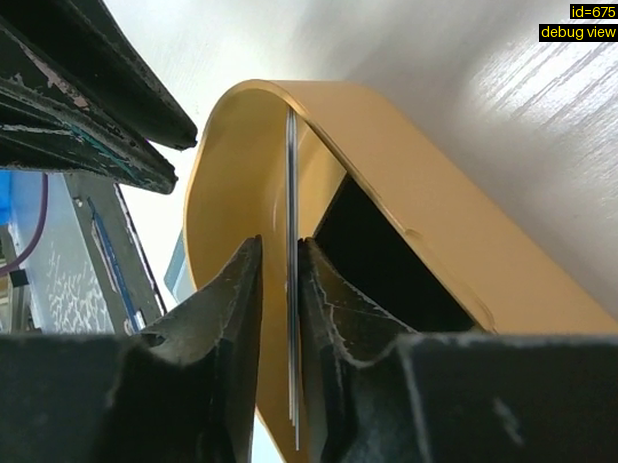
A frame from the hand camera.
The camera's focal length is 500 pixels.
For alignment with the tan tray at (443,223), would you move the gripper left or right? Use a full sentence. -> From the hand's current position, the tan tray at (443,223) is to the right.
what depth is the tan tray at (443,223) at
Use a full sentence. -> Measured from the camera, the tan tray at (443,223) is 0.111 m away.
